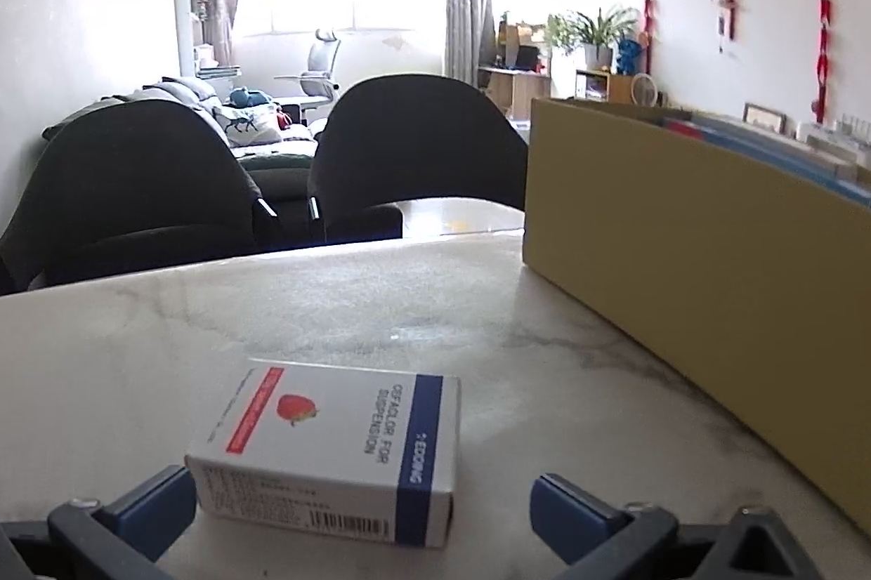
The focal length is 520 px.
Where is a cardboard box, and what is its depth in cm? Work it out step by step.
Position in the image: (330, 451)
Edge pixels: (196, 438), (456, 463)
Apparent size = sqrt((456 - 196)**2 + (463 - 438)**2) = 261 px
Physical size ~ 8.9 cm
Distance from the camera = focal length * physical size / apparent size = 520 * 8.9 / 261 = 17.7 cm
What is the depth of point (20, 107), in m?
0.840
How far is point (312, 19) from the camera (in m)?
3.765
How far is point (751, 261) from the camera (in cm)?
18.1
